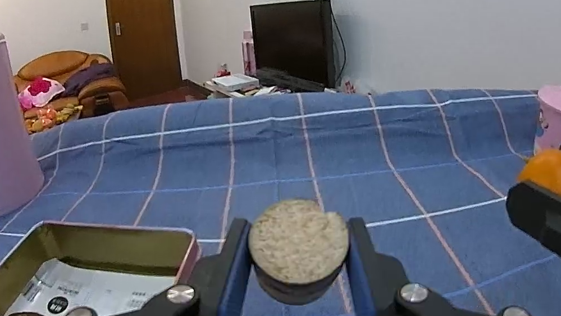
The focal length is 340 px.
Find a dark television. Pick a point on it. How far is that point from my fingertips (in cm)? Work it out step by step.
Where the fingertips would meet: at (297, 231), depth ≈ 13.1 cm
Dark television: at (293, 32), depth ≈ 179.0 cm
Forward = object depth − fingertip depth = 179.0 − 13.1 = 165.9 cm
Right of the fingertips ≈ -2.3 cm
Down from the fingertips ≈ -62.5 cm
Straight-line distance = √(forward² + right² + down²) = √(165.9² + (-2.3)² + (-62.5)²) = 177.3 cm
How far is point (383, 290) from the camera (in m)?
0.080
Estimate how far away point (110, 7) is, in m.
3.497
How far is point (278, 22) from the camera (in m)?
1.874
